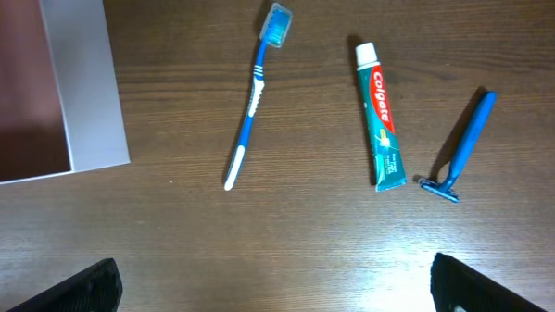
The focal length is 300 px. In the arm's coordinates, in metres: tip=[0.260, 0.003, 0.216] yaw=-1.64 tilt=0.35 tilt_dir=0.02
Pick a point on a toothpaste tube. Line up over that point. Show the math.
Toothpaste tube: pixel (391, 177)
Spot straight below the gripper: (272, 181)
Gap right in the picture ≈ 0.121 m
Gap up in the picture ≈ 0.006 m
Picture right, in the arm's axes = (cos(yaw), sin(yaw)) = (cos(-1.64), sin(-1.64)) = (-0.069, -0.998)
Picture up, in the arm's axes = (-sin(yaw), cos(yaw)) = (0.998, -0.069)
Move = gap right * picture right + gap up * picture up = 0.121 * (-0.069, -0.998) + 0.006 * (0.998, -0.069) = (-0.002, -0.121) m
Goal = tip + move = (0.260, 0.003) + (-0.002, -0.121) = (0.258, -0.118) m
Distance to move = sqrt((-0.002)^2 + (-0.121)^2) = 0.121 m
Lined up before the move (within 0.02 m)? 0.121 >= 0.02, so no
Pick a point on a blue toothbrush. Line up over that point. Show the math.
Blue toothbrush: pixel (278, 22)
Spot straight below the gripper: (272, 181)
Gap right in the picture ≈ 0.005 m
Gap up in the picture ≈ 0.160 m
Picture right, in the arm's axes = (cos(yaw), sin(yaw)) = (cos(-1.64), sin(-1.64)) = (-0.069, -0.998)
Picture up, in the arm's axes = (-sin(yaw), cos(yaw)) = (0.998, -0.069)
Move = gap right * picture right + gap up * picture up = 0.005 * (-0.069, -0.998) + 0.160 * (0.998, -0.069) = (0.159, -0.016) m
Goal = tip + move = (0.260, 0.003) + (0.159, -0.016) = (0.419, -0.013) m
Distance to move = sqrt(0.159^2 + (-0.016)^2) = 0.160 m
Lined up before the move (within 0.02 m)? 0.160 >= 0.02, so no
